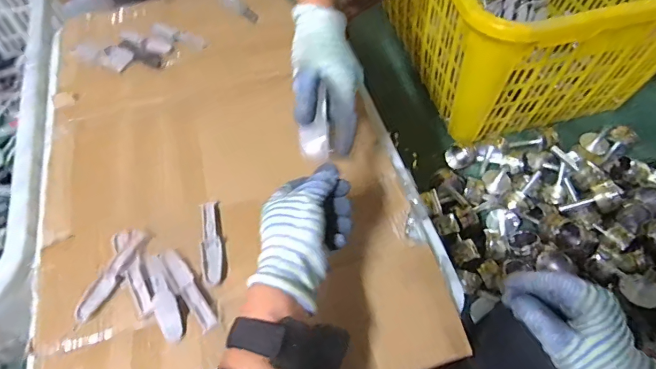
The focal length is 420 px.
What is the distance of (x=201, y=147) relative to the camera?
553mm

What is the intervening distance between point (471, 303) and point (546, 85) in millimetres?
501

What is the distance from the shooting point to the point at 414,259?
479 millimetres

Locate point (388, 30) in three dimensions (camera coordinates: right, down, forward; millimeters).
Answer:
(168, -427, 1154)

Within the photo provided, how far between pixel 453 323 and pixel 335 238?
0.164 meters

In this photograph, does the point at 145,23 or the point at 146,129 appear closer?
the point at 146,129

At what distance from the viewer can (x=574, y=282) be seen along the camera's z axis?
1.237ft

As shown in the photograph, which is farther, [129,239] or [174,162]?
[174,162]

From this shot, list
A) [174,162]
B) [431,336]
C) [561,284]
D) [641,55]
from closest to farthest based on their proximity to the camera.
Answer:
1. [561,284]
2. [431,336]
3. [174,162]
4. [641,55]

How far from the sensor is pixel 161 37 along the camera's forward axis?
26.08 inches

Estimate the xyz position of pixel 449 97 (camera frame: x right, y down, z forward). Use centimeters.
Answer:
(28.9, -20.8, 100.0)

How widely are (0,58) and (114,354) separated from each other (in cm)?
94.7

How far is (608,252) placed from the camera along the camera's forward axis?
77.6cm

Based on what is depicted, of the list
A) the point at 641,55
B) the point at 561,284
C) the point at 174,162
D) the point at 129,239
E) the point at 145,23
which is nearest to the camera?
the point at 561,284

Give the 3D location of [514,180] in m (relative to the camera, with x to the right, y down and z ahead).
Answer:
(0.413, -0.010, 0.940)

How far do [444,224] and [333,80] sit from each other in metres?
0.544

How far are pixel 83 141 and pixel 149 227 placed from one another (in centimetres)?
17.2

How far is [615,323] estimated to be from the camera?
1.179 ft

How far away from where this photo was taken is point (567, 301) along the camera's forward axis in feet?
1.223

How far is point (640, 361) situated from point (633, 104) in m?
0.965

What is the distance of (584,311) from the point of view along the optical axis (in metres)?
0.366

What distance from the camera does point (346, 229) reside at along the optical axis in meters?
0.393
